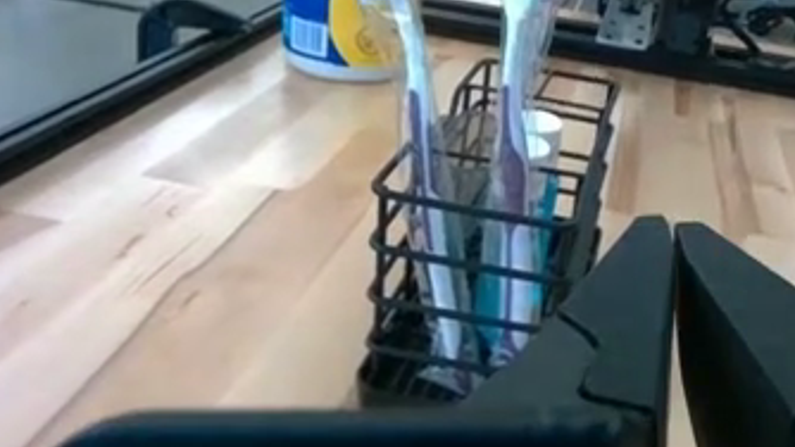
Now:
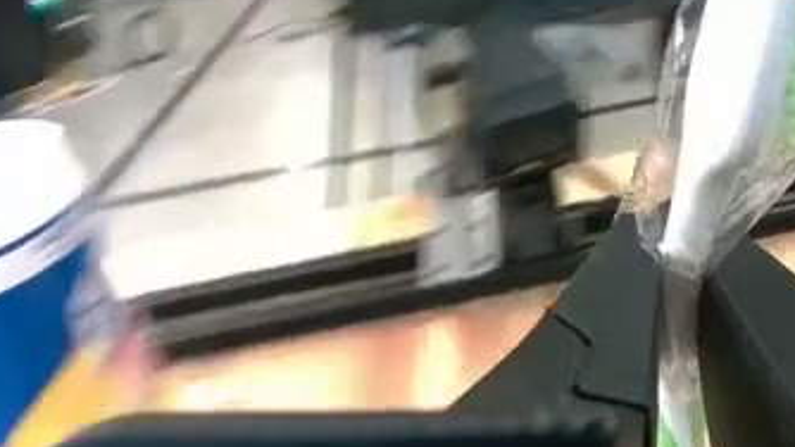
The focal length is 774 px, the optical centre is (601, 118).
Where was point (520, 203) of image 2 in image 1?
[677, 8]
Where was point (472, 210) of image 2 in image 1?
[640, 16]
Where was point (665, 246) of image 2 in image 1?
moved
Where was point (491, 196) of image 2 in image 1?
[657, 2]
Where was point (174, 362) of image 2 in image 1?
hidden
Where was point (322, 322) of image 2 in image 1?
hidden
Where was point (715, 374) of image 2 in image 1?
on the gripper
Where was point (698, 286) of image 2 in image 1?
on the gripper
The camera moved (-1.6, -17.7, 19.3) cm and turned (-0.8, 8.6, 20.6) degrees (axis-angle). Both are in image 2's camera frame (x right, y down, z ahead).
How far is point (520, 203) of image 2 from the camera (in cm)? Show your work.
Same point in image 1: (677, 8)
Lens distortion: small
With the camera's turn undone = (677, 8) rotated by (0.8, -8.6, -20.6) degrees = (517, -2)
Shift in y = -2 - 203 = -205 px
Pixels from centre = -2 - 118 = -120 px
Depth = (focal length · move down - pixels from centre · move ahead) / shift = (774 · (-17.7) - (-120) · 19.3) / (-205) = (-13699.8 - (-2316)) / (-205) = -11383.8 / (-205) = 55.5 cm
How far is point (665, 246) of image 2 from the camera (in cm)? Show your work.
Same point in image 1: it moved, so can't triangulate
Depth ≈ 9.2 cm
